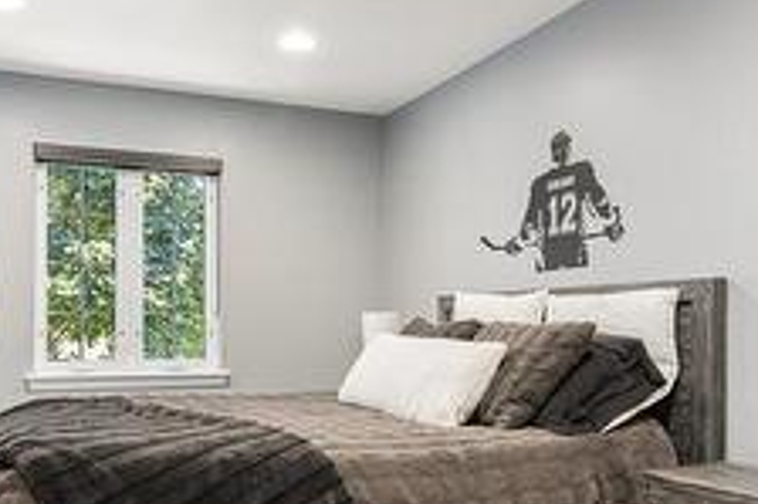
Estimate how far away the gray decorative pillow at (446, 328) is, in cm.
339.4
